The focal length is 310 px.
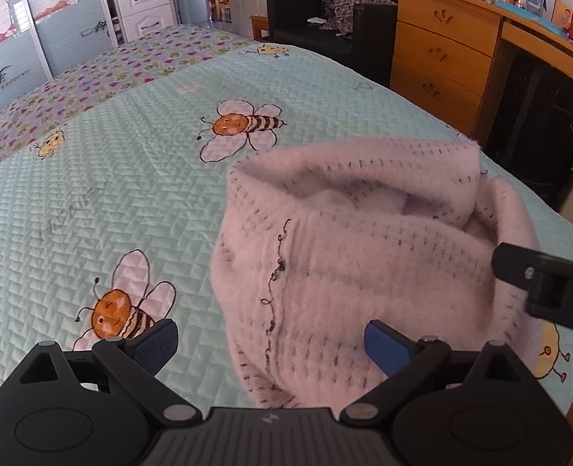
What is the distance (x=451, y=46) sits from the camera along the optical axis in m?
0.776

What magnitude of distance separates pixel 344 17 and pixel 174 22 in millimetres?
1305

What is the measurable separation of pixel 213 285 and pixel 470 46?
1027 mm

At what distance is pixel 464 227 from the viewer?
220mm

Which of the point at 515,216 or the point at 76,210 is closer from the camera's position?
the point at 515,216

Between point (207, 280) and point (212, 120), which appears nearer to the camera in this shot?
point (207, 280)

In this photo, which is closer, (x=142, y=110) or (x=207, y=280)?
(x=207, y=280)

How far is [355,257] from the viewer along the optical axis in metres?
0.162

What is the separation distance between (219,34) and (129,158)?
0.711 meters

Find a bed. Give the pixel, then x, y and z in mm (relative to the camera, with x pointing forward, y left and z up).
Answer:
(117, 198), at (350, 214, 46)

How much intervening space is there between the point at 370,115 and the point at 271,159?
0.285 meters

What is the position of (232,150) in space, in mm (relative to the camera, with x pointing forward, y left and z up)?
(393, 70, 108)

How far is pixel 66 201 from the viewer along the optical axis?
1.180ft

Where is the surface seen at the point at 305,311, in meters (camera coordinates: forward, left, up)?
(0.154, -0.010, -0.040)

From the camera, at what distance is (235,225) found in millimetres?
217

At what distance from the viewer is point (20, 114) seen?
0.698m

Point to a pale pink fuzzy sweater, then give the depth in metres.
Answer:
(358, 265), 0.159 metres

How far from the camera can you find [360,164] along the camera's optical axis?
0.704 feet

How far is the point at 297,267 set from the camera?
165 mm
